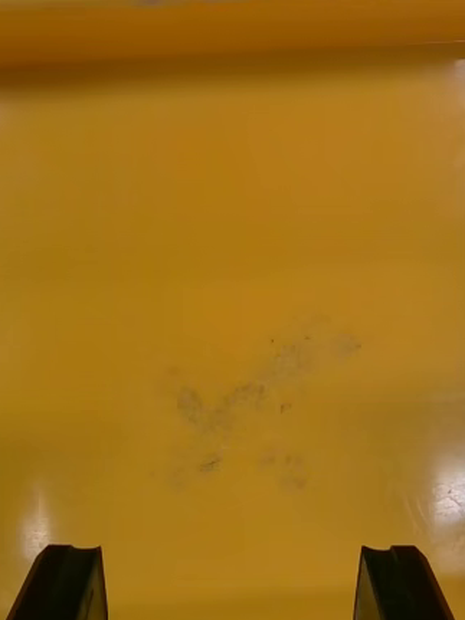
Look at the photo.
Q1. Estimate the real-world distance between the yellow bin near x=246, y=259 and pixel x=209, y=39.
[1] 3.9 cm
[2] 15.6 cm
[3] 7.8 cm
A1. [3] 7.8 cm

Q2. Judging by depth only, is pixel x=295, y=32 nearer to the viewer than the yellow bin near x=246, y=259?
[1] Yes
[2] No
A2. [1] Yes

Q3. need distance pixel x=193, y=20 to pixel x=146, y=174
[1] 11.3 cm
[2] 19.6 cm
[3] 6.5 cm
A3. [3] 6.5 cm

